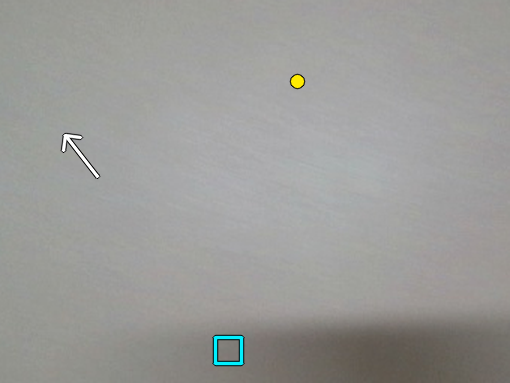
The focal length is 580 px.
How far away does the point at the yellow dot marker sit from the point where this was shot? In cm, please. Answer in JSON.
{"answer_cm": 22.4}
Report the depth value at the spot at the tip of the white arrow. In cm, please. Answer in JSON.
{"answer_cm": 23.7}
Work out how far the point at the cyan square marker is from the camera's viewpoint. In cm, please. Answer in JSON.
{"answer_cm": 21.9}
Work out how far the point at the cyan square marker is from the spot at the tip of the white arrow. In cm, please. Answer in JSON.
{"answer_cm": 10.4}
